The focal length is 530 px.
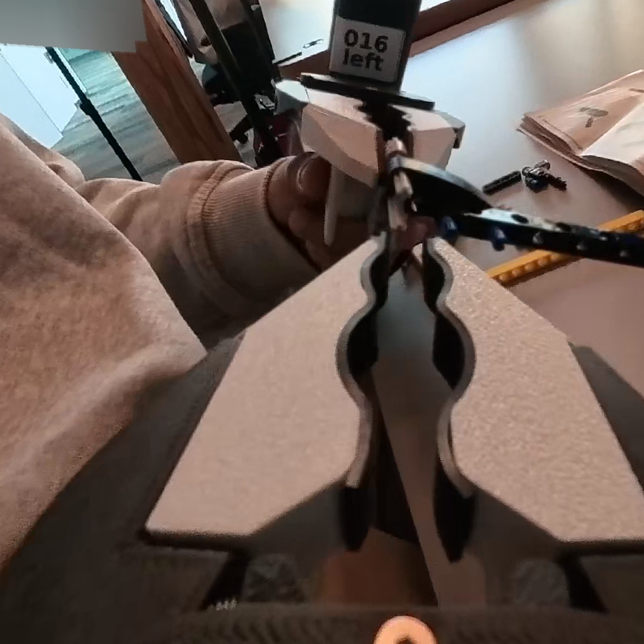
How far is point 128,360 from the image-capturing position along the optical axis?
24.2 cm

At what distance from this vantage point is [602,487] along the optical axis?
6.6 centimetres

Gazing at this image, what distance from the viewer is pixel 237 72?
36.40 inches

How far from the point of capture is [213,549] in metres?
0.068

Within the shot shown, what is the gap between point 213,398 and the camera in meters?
0.088

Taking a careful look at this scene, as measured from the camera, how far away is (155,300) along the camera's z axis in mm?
280

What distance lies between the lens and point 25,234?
0.273 m

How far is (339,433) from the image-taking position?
0.258 feet

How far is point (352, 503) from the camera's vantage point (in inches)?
2.89
